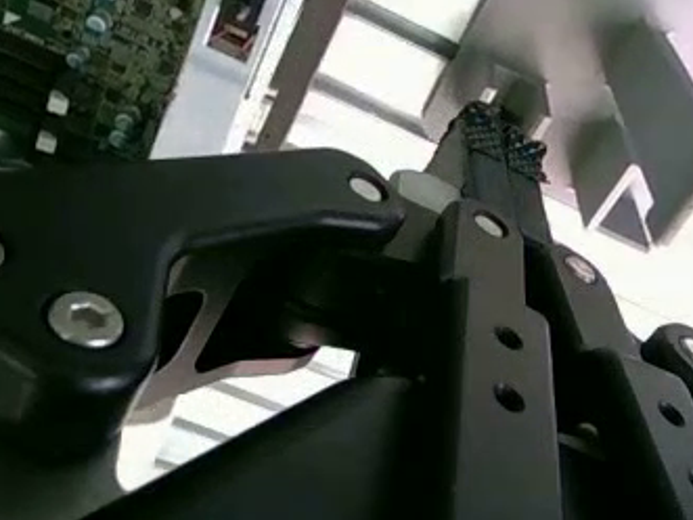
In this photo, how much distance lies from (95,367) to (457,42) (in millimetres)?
314

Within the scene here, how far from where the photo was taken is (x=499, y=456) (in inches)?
2.96

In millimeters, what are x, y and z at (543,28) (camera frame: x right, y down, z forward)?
(84, -99, 345)

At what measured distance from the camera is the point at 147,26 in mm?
349

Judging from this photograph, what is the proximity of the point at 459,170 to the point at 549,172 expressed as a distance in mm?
248

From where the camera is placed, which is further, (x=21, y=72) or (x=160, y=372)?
(x=21, y=72)

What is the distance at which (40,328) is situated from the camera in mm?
73

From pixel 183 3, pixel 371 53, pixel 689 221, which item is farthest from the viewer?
pixel 371 53

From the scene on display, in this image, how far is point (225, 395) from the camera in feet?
1.607

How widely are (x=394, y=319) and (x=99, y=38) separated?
286 mm

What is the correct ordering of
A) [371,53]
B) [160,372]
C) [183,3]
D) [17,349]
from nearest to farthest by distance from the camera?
1. [17,349]
2. [160,372]
3. [183,3]
4. [371,53]

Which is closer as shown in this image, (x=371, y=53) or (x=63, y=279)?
(x=63, y=279)

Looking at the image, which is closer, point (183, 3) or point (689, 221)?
point (689, 221)

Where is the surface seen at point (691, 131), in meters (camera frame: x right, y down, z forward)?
(0.110, -0.041, 0.255)

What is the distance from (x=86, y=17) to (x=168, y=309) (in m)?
0.284

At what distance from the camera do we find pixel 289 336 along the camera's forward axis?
110 millimetres

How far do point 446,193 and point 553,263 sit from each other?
0.024 m

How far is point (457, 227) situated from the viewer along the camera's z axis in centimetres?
11.3

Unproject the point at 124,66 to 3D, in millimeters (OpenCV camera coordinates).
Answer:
(-94, -83, 360)

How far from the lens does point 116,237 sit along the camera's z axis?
8.6 centimetres

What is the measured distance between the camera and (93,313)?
0.250 ft

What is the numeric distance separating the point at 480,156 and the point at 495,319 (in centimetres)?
6.3

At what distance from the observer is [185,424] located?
1.665 ft
